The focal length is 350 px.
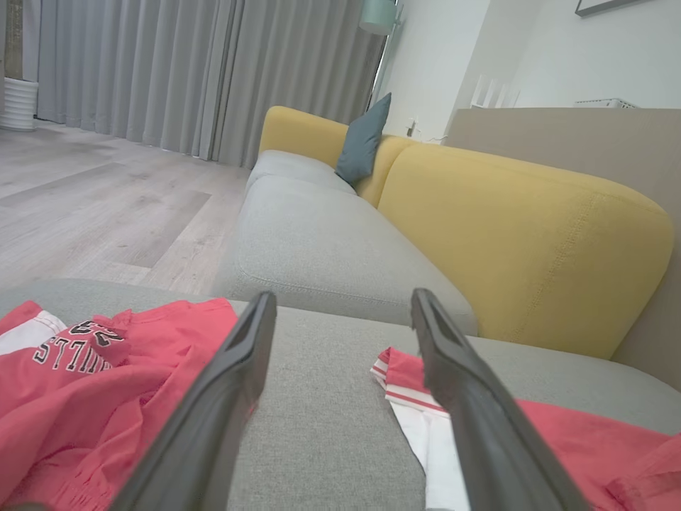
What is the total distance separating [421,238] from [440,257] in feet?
0.55

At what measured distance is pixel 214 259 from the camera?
1.41 m

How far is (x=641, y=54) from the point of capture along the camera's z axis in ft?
3.82

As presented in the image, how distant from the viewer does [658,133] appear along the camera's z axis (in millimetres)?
818

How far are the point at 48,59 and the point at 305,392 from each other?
13.552ft

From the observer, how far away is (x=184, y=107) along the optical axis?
3.31 metres

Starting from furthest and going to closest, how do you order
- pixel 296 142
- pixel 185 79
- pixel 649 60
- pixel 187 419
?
1. pixel 185 79
2. pixel 296 142
3. pixel 649 60
4. pixel 187 419

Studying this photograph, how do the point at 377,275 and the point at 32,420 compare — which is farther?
the point at 377,275

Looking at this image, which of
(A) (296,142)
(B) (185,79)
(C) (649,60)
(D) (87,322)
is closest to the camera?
(D) (87,322)

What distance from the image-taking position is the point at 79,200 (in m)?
1.60

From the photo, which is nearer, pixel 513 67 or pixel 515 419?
pixel 515 419

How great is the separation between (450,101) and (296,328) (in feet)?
5.99

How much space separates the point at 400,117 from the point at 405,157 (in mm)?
1239

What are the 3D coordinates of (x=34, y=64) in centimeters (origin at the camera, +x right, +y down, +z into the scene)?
(-264.4, -165.9, 292.9)

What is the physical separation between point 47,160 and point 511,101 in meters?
2.67

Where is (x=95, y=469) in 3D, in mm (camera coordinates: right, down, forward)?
(-139, 121, 186)

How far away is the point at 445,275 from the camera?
98.7 cm

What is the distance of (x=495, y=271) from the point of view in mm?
797

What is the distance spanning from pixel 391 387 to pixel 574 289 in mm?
546

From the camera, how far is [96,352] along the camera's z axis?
256 millimetres

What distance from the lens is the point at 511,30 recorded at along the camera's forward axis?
5.699 feet

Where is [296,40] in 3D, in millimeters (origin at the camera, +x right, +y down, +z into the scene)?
(-413, -2013, 3302)

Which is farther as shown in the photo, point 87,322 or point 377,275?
point 377,275
